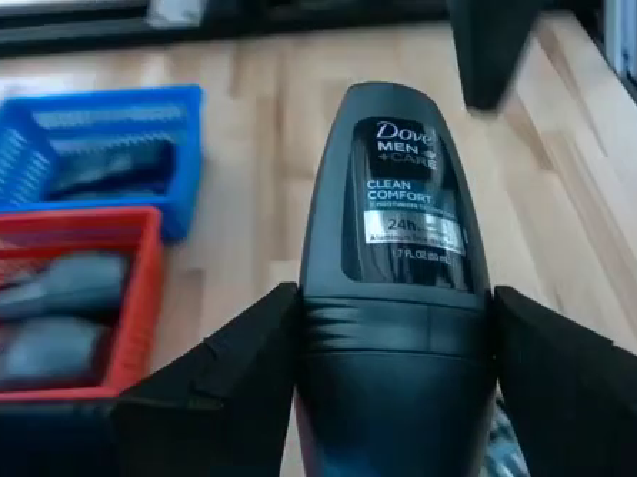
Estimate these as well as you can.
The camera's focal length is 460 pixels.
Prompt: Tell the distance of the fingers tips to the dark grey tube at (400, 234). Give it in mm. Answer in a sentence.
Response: The gap between the jaw tips and the dark grey tube at (400, 234) is about 20mm.

